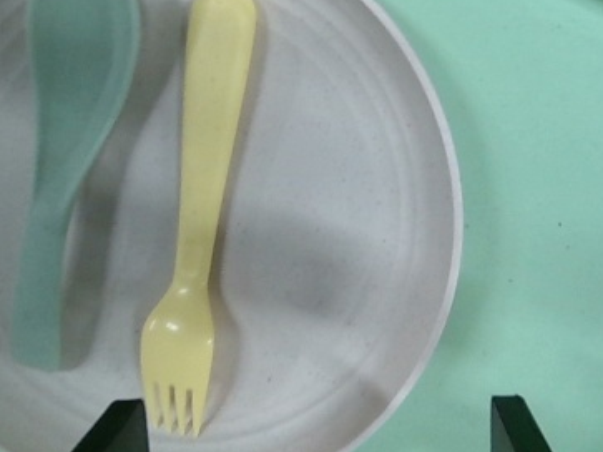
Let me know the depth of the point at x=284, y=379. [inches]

9.5

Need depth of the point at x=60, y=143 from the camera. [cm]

22.2

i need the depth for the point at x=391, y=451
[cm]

24.2

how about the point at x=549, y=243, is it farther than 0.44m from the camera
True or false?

False

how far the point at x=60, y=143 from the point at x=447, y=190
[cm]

13.1

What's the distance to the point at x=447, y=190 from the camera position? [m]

0.215

